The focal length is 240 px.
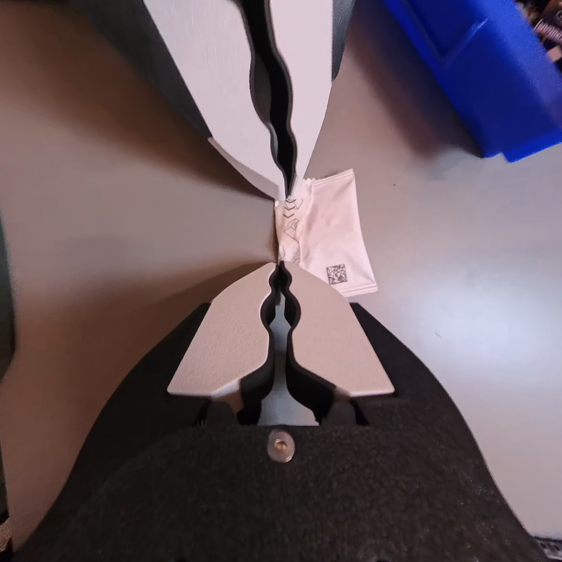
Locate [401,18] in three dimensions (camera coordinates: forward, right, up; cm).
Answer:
(14.7, 7.5, 16.4)

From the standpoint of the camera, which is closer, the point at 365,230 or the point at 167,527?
the point at 167,527

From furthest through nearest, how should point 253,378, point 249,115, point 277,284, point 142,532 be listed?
point 277,284
point 249,115
point 253,378
point 142,532

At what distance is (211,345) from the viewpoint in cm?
7.7

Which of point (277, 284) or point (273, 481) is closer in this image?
point (273, 481)

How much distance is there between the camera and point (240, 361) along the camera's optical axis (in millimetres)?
72

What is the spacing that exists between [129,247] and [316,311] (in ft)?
0.400

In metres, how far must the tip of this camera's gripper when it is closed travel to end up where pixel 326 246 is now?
0.032

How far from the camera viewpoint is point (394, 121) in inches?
6.00

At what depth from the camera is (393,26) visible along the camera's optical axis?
153 millimetres

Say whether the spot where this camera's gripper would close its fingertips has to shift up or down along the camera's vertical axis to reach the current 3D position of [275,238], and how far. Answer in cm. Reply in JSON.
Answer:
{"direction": "up", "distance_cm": 1.8}

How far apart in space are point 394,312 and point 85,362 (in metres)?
0.191

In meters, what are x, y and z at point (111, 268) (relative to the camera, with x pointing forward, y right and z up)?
(0.142, -0.102, 0.008)

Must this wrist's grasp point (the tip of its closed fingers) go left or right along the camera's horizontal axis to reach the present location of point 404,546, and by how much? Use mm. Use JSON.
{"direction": "right", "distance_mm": 20}

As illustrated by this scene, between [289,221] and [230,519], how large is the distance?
131 mm

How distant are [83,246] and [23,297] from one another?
45mm

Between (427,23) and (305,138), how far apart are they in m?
0.091

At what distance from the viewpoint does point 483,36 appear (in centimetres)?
10.8

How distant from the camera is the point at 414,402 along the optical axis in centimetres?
6.2

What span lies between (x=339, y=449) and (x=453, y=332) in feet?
0.466

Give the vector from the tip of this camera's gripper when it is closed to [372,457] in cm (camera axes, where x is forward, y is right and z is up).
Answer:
(-9.6, 1.9, -4.4)

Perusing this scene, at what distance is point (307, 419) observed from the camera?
14.6 cm

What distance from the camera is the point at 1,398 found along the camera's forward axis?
13.7cm

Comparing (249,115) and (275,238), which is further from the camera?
(275,238)

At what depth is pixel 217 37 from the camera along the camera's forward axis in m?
0.079

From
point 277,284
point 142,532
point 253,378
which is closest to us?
point 142,532

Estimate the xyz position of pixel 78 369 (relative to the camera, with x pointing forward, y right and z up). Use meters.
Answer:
(0.140, -0.120, -0.052)
